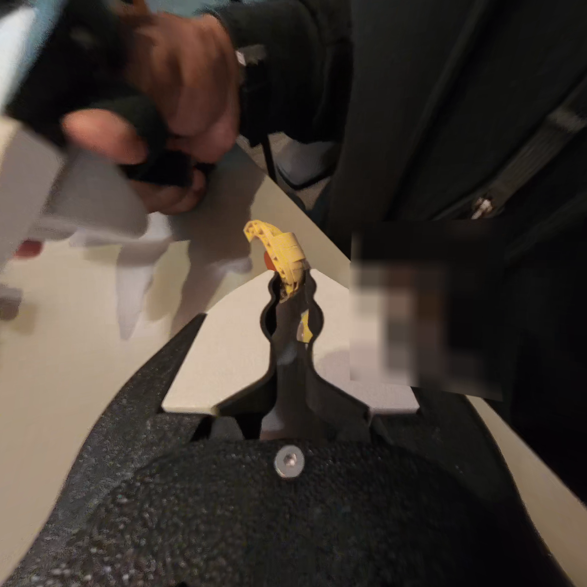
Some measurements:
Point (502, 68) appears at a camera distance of 0.090 m.
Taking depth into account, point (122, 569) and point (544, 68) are 0.167 m apart.
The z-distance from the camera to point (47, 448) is 0.144 m.
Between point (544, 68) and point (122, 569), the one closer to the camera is point (122, 569).
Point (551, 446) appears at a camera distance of 0.123 m.
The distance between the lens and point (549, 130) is 0.090 m.
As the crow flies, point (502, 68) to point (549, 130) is 0.028 m.
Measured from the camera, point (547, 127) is 0.090 m away.
